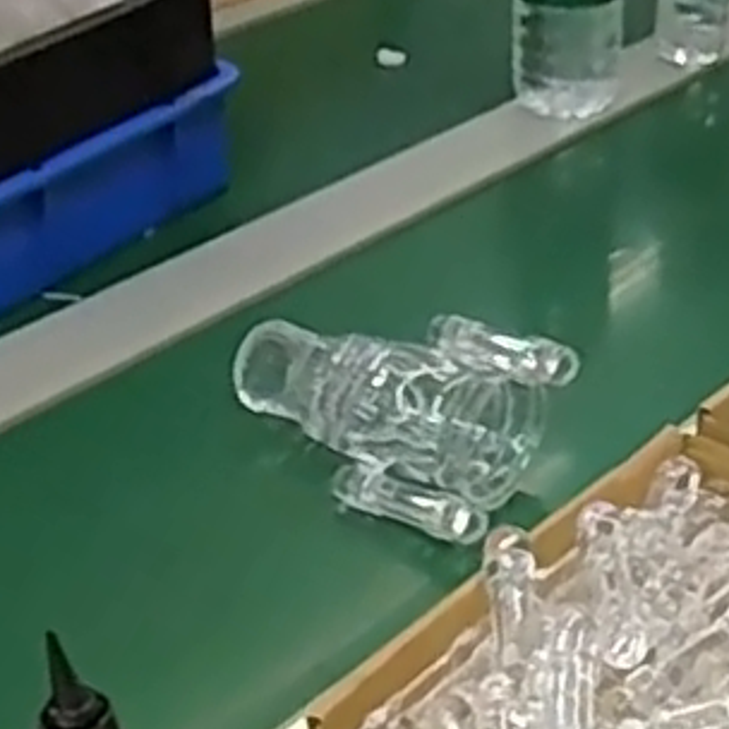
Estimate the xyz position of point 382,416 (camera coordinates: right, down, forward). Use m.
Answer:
(0.011, 0.030, 0.774)

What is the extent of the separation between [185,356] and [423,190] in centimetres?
26.1

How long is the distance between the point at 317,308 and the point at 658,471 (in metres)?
0.377

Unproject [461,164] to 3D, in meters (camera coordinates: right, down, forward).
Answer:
(0.079, -0.156, 1.092)

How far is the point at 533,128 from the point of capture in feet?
3.734

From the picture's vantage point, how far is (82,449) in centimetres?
86.5

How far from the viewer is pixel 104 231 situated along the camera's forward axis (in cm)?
99.1

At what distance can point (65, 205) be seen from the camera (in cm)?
94.8

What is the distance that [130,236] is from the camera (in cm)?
101.5

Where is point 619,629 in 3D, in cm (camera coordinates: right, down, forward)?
(11.2, 11.7, 58.4)

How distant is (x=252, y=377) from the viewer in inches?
32.14

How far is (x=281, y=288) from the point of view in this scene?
38.10 inches

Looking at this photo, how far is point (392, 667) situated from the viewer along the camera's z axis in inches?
22.59

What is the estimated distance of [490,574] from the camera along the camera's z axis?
590mm

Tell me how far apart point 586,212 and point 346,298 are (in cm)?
27.0

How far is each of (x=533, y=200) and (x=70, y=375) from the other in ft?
1.392

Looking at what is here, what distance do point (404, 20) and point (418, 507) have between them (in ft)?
2.966
